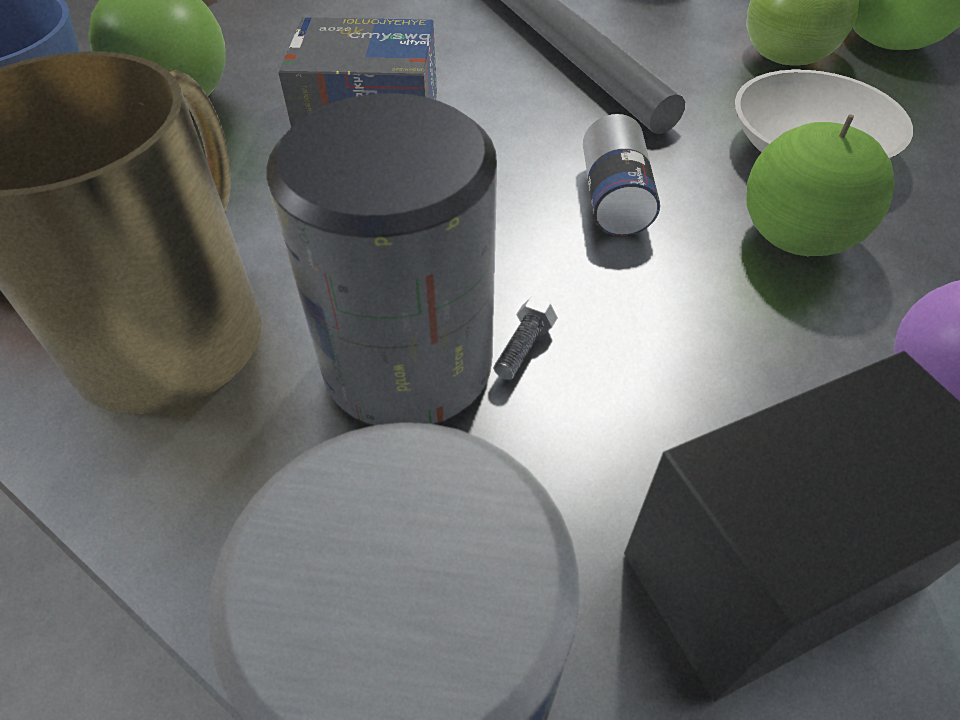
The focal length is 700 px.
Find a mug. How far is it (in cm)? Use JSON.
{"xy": [122, 229], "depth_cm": 22.7}
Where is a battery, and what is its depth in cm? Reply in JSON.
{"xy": [620, 176], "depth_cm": 34.2}
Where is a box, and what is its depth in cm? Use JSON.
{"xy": [802, 520], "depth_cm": 18.4}
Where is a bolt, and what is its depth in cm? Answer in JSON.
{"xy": [530, 327], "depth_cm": 30.6}
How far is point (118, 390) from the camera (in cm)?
27.9
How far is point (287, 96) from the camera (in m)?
0.384
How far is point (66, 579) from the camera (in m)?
1.047
